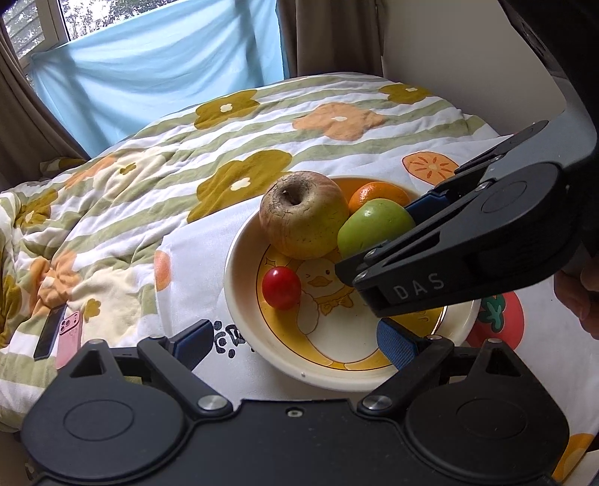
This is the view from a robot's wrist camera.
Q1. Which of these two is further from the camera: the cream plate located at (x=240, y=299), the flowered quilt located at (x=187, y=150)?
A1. The flowered quilt

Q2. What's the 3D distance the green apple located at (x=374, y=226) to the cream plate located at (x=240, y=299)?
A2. Roughly 0.106 m

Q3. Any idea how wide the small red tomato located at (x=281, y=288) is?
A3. Roughly 0.030 m

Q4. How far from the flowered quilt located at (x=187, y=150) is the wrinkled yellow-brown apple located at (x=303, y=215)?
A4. Roughly 0.790 m

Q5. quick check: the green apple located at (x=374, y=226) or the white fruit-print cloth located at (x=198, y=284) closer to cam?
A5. The green apple

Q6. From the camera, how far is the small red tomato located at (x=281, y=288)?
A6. Roughly 0.197 m

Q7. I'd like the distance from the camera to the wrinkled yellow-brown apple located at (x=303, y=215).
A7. Roughly 0.197 m

